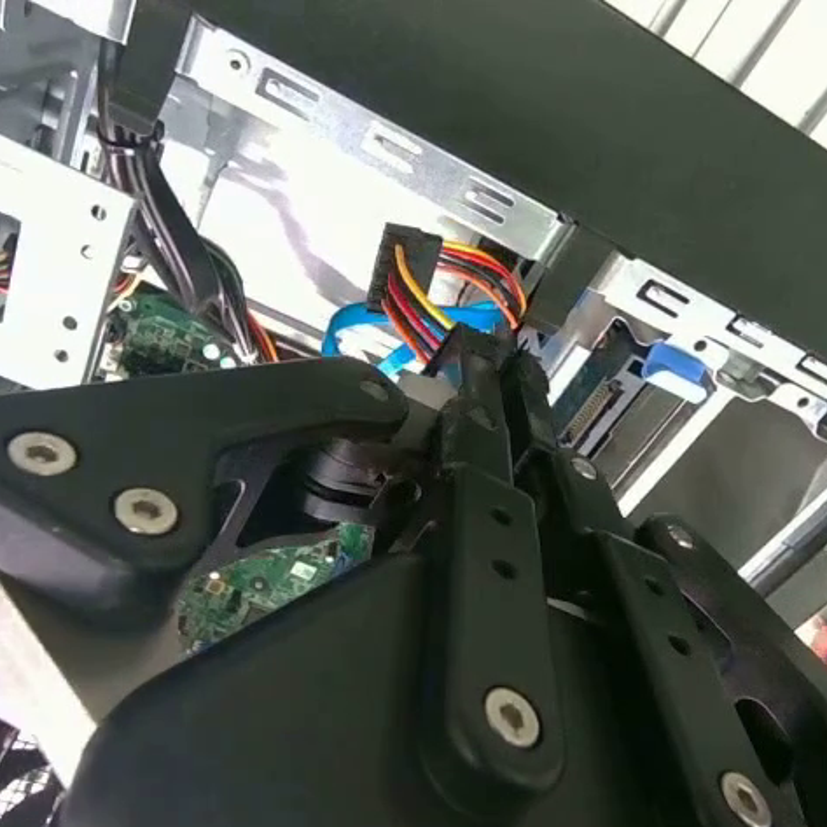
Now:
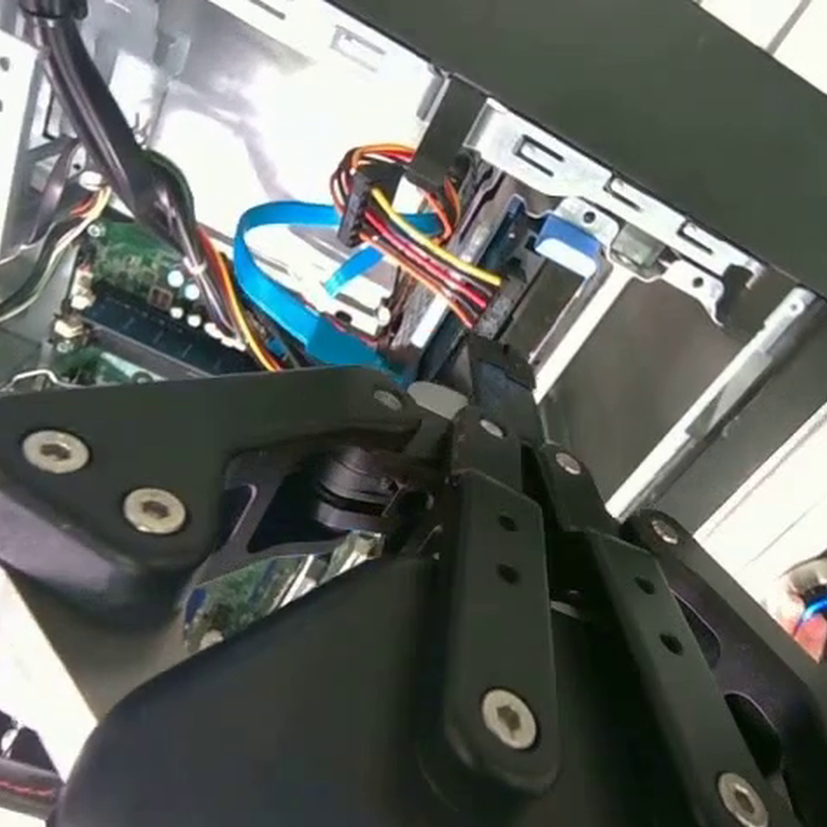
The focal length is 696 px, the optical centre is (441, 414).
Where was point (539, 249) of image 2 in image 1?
[643, 373]
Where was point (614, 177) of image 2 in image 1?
[738, 317]
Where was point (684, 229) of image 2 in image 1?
[803, 363]
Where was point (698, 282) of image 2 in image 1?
[803, 402]
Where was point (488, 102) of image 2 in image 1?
[617, 250]
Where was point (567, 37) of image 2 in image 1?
[708, 193]
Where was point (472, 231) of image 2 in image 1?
[569, 350]
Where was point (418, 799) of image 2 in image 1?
on the gripper
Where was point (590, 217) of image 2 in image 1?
[701, 345]
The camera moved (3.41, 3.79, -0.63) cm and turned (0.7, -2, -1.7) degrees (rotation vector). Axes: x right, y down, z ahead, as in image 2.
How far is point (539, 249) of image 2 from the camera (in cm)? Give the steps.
In image 1: (643, 373)
Lens distortion: small
With the camera's turn undone = (643, 373) rotated by (-0.7, 2, 1.7) degrees = (671, 388)
Disparity in y = 388 − 249 = 139 px
Pixels from centre = 388 − 414 = -26 px
Depth = (focal length × move down − pixels from centre × move ahead) / disparity = (696 × 3.79 − (-26) × (-0.63)) / 139 = (2637.84 − 16.38) / 139 = 2621.46 / 139 = 18.9 cm
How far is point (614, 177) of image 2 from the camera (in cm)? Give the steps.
In image 1: (738, 317)
Lens distortion: small
With the camera's turn undone = (738, 317) rotated by (-0.7, 2, 1.7) degrees = (769, 334)
Disparity in y = 334 − 177 = 157 px
Pixels from centre = 334 − 414 = -80 px
Depth = (focal length × move down − pixels from centre × move ahead) / disparity = (696 × 3.79 − (-80) × (-0.63)) / 157 = (2637.84 − 50.4) / 157 = 2587.44 / 157 = 16.5 cm
